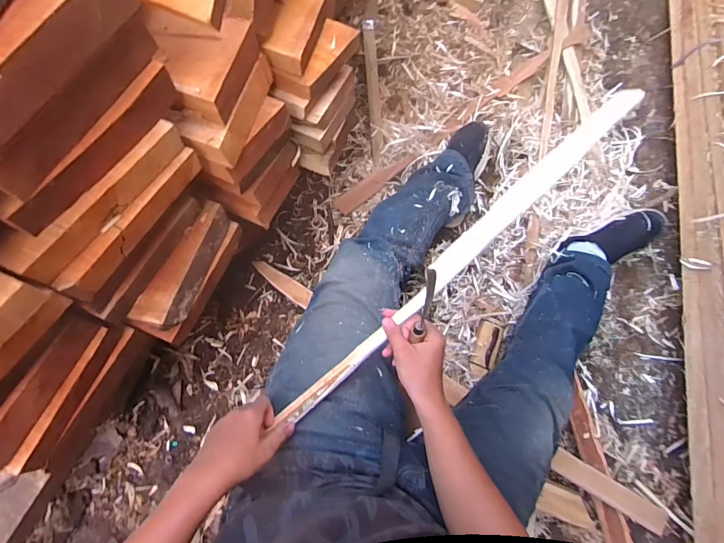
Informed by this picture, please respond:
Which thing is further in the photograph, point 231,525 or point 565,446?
point 565,446

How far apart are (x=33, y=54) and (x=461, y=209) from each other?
73.3cm

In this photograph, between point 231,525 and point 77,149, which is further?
point 231,525

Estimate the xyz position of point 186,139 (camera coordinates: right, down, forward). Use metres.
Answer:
(-0.204, -0.154, 0.461)

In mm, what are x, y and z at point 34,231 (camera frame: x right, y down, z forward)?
(-309, -38, 372)

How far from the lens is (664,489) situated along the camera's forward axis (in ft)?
2.57

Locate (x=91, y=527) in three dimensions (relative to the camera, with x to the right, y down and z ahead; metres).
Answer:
(-0.460, 0.437, 0.669)

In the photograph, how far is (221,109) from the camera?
0.45 meters

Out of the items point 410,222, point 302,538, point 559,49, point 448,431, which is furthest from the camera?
point 559,49

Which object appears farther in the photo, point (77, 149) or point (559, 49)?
point (559, 49)

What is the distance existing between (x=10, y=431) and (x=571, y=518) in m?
0.95

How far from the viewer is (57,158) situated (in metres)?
0.35

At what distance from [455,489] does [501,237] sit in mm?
654

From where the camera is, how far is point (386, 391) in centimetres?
60.0

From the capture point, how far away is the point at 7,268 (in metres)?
0.36

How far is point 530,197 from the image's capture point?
0.57 metres

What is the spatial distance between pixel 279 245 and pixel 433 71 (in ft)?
2.10

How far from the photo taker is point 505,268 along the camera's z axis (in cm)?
94.9

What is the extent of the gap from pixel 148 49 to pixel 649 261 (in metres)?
1.07

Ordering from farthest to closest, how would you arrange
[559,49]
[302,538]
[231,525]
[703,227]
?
[559,49] > [703,227] > [231,525] > [302,538]

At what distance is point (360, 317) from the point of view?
609mm

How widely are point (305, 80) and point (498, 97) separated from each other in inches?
28.79

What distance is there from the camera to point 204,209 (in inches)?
22.46
